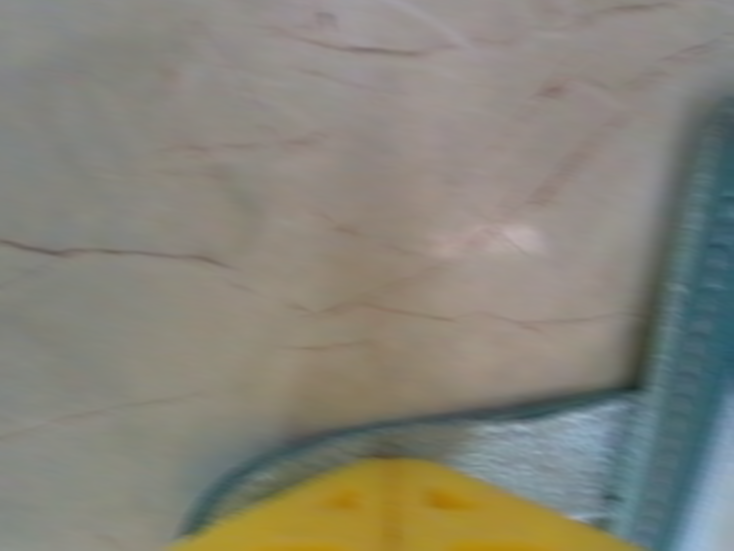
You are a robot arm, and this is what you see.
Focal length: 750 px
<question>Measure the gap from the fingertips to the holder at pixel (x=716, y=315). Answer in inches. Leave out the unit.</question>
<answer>1.8</answer>
